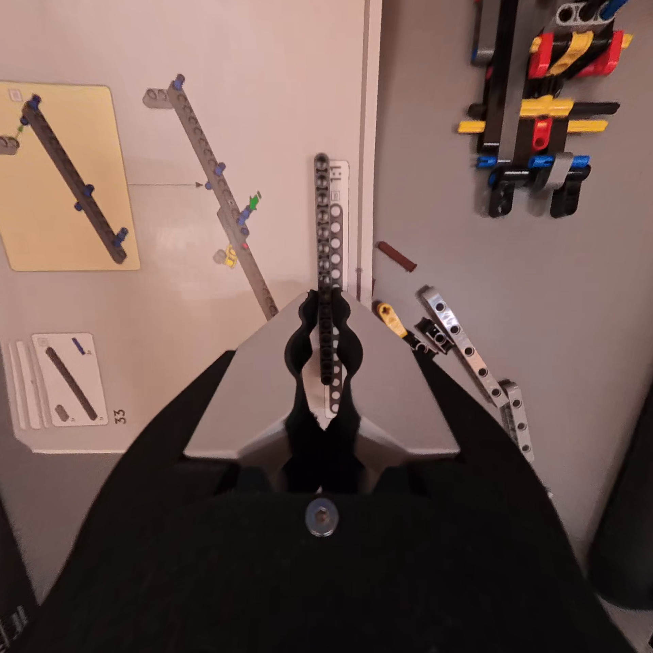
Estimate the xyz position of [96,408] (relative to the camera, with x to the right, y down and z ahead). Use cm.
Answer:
(-13.7, 4.9, 16.3)

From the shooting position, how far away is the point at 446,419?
0.072 meters

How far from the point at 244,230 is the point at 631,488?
0.946 ft

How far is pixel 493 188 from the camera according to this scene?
14.2 cm

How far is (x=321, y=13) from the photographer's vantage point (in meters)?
0.115

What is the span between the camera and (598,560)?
0.620 ft

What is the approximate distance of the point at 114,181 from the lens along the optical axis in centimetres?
13.6

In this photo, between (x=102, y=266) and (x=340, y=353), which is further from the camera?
(x=102, y=266)

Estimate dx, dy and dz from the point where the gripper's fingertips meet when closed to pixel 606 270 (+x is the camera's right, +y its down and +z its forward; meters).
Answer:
(0.163, -0.018, 0.007)

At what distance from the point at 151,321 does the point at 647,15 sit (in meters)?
0.299

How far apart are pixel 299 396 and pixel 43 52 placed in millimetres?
188

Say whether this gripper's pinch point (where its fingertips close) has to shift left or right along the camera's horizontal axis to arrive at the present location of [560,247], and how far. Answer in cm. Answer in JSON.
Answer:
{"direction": "right", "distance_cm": 13.4}

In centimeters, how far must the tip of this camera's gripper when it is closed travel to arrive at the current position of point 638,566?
26.3

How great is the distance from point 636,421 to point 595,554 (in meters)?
0.099

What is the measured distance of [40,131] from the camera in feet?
0.424

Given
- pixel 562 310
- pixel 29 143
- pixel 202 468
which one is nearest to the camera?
pixel 202 468

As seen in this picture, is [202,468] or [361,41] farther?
[361,41]

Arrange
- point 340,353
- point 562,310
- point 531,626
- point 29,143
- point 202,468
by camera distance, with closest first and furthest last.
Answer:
point 531,626, point 202,468, point 340,353, point 29,143, point 562,310

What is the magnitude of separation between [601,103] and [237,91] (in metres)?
0.174

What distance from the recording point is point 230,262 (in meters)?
0.147

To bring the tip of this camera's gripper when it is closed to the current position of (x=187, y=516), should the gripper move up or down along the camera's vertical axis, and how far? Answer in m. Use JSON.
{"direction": "down", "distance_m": 0.049}

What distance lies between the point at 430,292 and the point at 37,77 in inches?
8.32

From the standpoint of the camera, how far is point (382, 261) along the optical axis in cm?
15.5

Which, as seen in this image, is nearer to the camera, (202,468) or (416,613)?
(416,613)

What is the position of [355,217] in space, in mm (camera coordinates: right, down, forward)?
(15, -59, 147)

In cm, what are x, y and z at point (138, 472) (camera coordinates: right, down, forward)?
(-4.1, 3.2, 6.0)

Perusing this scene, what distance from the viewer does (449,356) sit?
0.166 m
